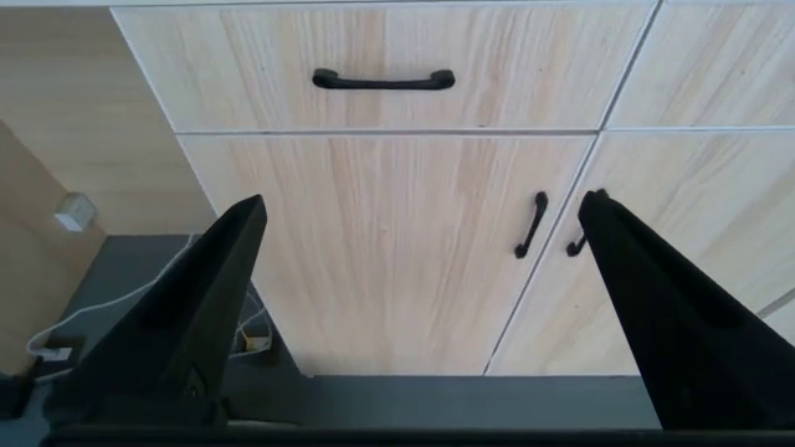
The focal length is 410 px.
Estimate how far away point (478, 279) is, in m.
0.619
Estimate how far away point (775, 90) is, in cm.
36.0
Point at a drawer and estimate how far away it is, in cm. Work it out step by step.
Position in the image: (534, 56)
Edges: (145, 69), (625, 65)
Size in pixels = √((625 − 145)² + (69 − 65)²) = 480 px
Actual size ≈ 38.2 cm
Distance from the camera = focal length × actual size ÷ size in pixels = 410 × 38.2 ÷ 480 = 32.6 cm
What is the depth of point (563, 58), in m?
0.321
